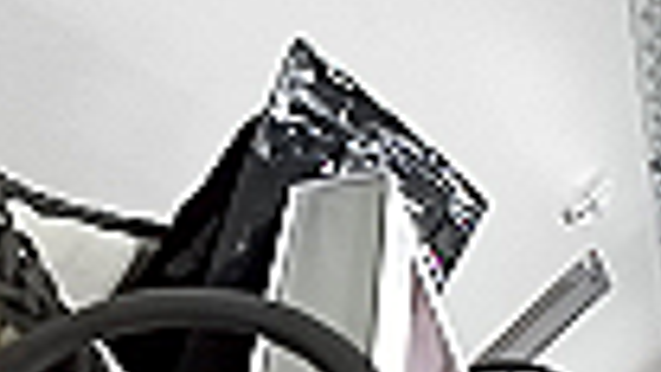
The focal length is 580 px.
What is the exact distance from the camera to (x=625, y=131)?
4.034ft

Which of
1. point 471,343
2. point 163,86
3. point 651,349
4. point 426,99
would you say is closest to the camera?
point 163,86

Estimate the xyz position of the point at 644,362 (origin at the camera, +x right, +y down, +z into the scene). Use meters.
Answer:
(1.645, 0.930, 3.058)

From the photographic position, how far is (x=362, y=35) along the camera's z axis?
2.287 ft

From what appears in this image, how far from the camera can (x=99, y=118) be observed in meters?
0.574

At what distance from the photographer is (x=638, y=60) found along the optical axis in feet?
3.539

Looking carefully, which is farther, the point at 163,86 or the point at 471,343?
the point at 471,343

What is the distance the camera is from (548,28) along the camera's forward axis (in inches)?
34.88

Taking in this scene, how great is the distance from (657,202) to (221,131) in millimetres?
1394

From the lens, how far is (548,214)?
1262mm

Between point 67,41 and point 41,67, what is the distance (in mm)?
34

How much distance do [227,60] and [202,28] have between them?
48mm

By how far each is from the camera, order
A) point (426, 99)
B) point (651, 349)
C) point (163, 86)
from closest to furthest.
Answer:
point (163, 86), point (426, 99), point (651, 349)

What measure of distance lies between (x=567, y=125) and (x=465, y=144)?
10.16 inches

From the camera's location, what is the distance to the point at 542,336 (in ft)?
5.893

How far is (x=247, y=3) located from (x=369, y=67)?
0.640ft

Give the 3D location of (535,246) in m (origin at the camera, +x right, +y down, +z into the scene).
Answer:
(0.464, 0.141, 1.335)

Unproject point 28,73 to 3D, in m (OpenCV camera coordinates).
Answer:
(-0.275, -0.103, 0.516)

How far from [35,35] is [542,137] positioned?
0.843 m

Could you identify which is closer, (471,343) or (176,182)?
(176,182)

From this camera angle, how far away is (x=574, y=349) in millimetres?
2124

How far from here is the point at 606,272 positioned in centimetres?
173.3
